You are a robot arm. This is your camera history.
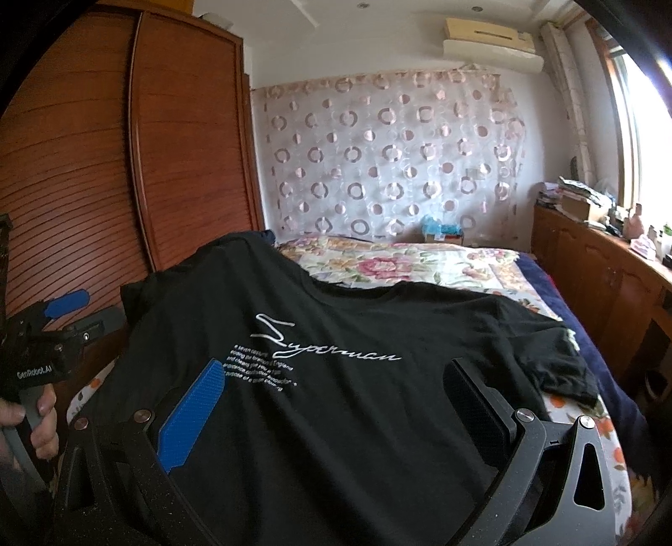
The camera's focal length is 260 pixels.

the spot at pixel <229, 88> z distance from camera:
95 cm
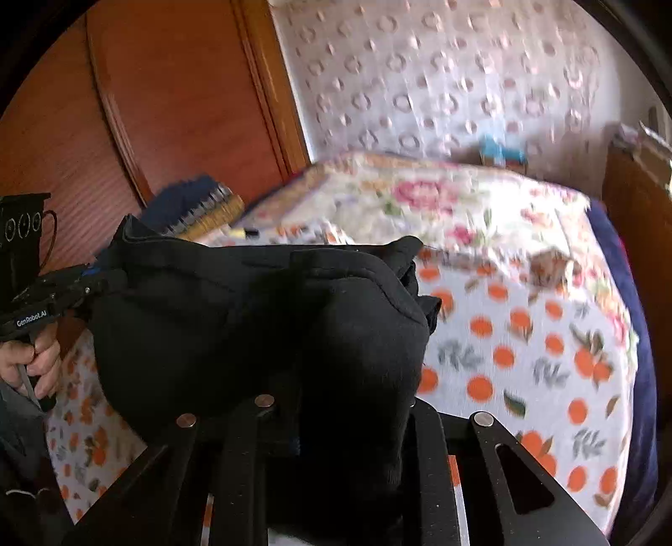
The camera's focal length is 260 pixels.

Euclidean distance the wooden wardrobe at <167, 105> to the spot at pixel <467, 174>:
124 cm
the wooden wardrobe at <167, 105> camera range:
61 cm
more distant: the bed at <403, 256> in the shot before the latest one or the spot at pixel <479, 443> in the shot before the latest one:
The bed at <403, 256> in the shot before the latest one
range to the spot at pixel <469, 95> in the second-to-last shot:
140 cm
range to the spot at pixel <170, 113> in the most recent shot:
63 cm
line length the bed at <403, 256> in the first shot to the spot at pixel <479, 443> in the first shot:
126 cm
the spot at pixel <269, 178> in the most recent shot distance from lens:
115 cm
